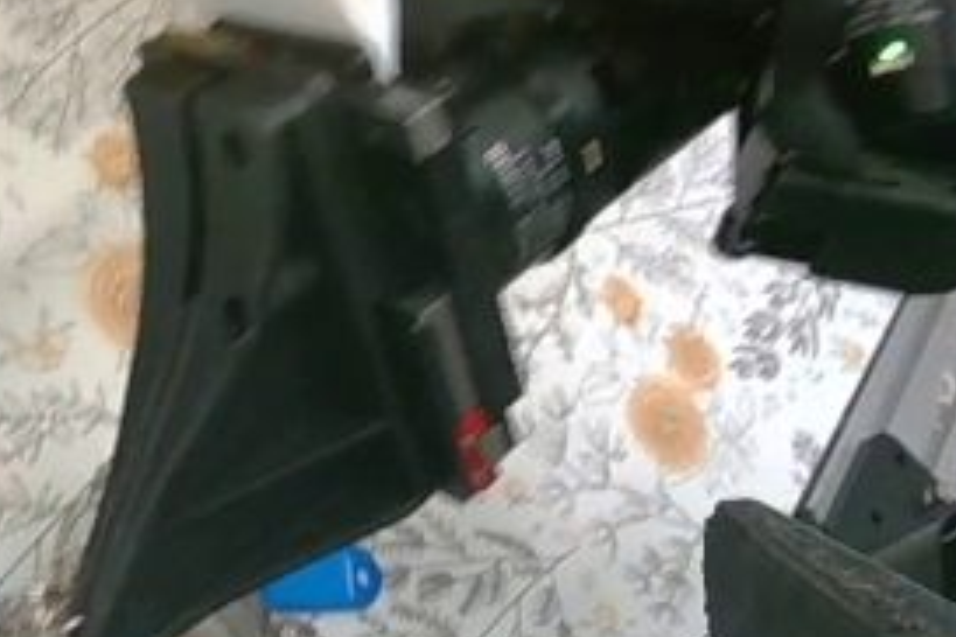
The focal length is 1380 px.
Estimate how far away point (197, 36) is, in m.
0.281
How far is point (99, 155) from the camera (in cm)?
47.3
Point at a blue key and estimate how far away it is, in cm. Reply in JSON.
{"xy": [344, 593], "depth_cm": 41.6}
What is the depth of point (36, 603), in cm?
38.9
